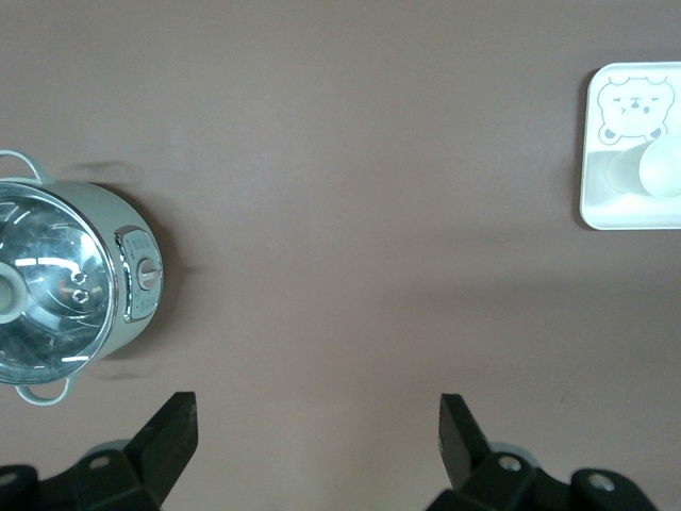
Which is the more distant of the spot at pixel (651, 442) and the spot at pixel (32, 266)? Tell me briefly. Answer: Looks like the spot at pixel (651, 442).
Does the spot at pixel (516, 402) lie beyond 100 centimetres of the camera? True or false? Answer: false
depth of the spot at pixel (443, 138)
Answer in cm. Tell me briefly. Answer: The depth is 57.1 centimetres.
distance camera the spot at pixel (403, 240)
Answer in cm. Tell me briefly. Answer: It's roughly 59.2 centimetres from the lens.
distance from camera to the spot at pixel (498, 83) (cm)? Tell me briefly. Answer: Depth: 55.9 centimetres.
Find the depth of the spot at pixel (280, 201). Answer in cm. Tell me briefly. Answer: 58.8 centimetres.
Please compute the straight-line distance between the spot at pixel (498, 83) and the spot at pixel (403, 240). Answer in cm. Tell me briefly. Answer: Straight line: 24.8 centimetres.
